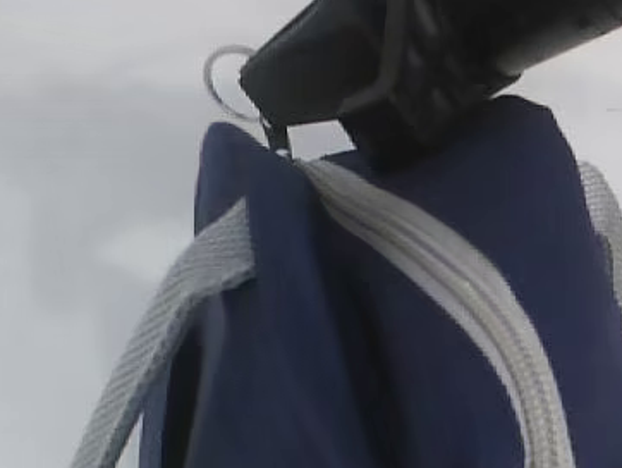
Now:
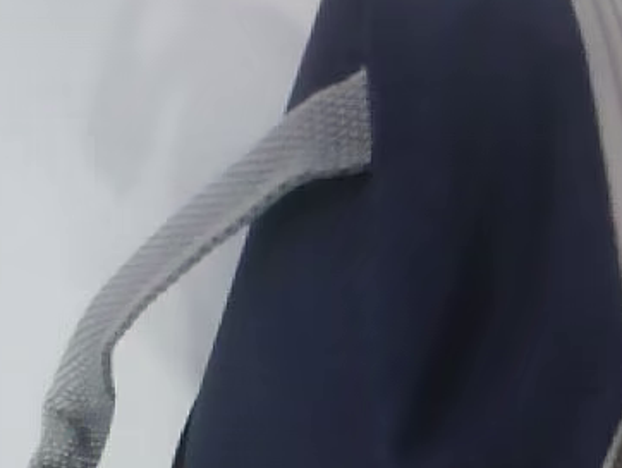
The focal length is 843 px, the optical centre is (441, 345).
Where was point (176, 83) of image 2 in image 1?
[51, 374]
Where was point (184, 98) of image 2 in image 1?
[60, 383]
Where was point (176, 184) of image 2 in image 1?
[71, 452]
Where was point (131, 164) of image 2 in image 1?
[30, 449]
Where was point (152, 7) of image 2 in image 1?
[17, 325]
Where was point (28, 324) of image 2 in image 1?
out of view
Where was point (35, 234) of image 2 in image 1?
out of view
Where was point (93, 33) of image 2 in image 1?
out of view
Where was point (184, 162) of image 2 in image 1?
[73, 432]
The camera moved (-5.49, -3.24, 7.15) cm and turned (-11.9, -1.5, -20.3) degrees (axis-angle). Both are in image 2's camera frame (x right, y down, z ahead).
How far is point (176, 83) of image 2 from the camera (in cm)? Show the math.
Same point in image 1: (51, 374)
Lens distortion: small
Without the rotation = (51, 374) rotated by (11.9, 1.5, 20.3) degrees = (111, 64)
Disparity in x = 111 − 176 = -65 px
Pixels from centre = 111 − 441 = -330 px
Depth = (focal length × move right − pixels from centre × move ahead) ÷ disparity = (843 × (-5.49) − (-330) × 7.15) ÷ (-65) = (-4628.07 − (-2359.5)) ÷ (-65) = -2268.57 ÷ (-65) = 34.9 cm
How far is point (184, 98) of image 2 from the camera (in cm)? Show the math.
Same point in image 1: (60, 383)
Lens distortion: small
Without the rotation = (60, 383) rotated by (11.9, 1.5, 20.3) degrees = (117, 77)
Disparity in x = 117 − 184 = -67 px
Pixels from centre = 117 − 441 = -324 px
Depth = (focal length × move right − pixels from centre × move ahead) ÷ disparity = (843 × (-5.49) − (-324) × 7.15) ÷ (-67) = (-4628.07 − (-2316.6)) ÷ (-67) = -2311.47 ÷ (-67) = 34.5 cm
